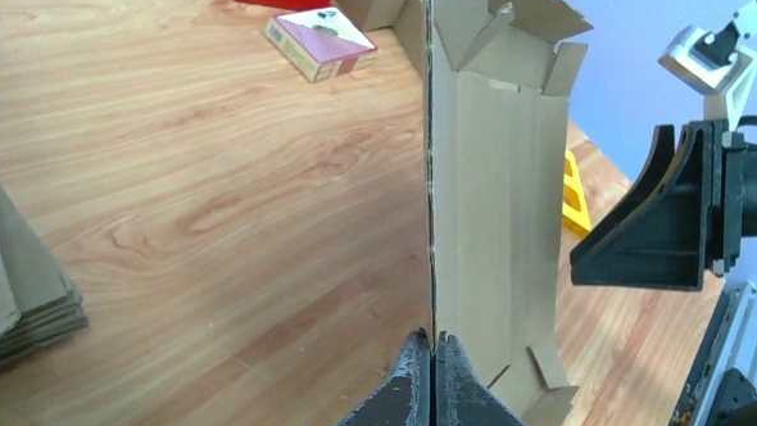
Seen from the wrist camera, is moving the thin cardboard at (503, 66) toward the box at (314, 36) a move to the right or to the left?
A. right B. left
B
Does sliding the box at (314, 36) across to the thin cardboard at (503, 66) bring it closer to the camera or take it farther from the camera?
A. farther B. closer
B
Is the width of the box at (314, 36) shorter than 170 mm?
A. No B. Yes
B
